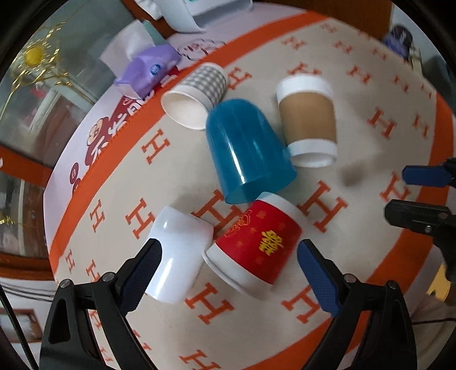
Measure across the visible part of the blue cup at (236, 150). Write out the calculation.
Actual size ≈ 6.7 cm
Opposite edges: (212, 158), (279, 139)
Size in pixels = sqrt((279 - 212)^2 + (158 - 139)^2) = 70 px
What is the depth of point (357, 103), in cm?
18.4
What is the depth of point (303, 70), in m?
0.221
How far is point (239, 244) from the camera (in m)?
0.127
